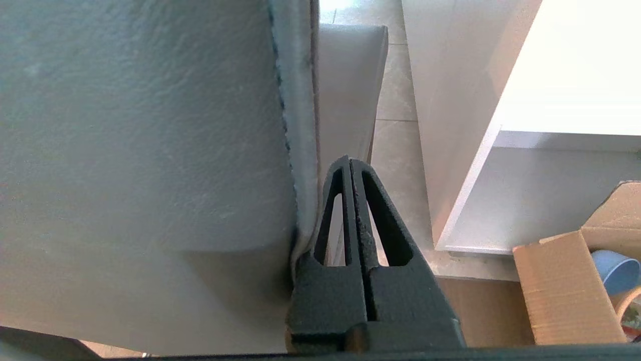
Between the spot at x=186, y=333 and the spot at x=405, y=120, the lens is nearest to the spot at x=186, y=333.
For the spot at x=396, y=119 versus the spot at x=534, y=217, the deeper object is the spot at x=396, y=119.
The spot at x=480, y=307 has a depth from the camera of 70.5 centimeters.
Relative to the camera, the spot at x=598, y=147 sits at a depth of 79.7 centimeters.
